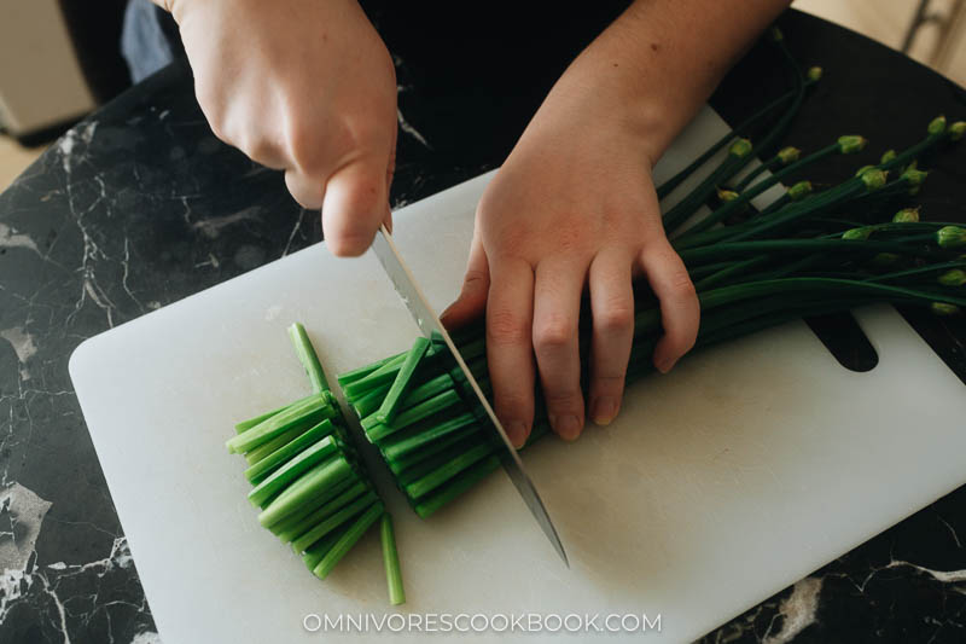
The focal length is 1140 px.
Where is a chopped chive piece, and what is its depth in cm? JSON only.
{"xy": [283, 423], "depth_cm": 55.5}
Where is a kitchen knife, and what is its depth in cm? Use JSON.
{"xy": [440, 331], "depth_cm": 51.4}
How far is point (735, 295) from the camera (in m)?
0.566
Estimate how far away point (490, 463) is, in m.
0.561
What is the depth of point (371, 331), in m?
0.606
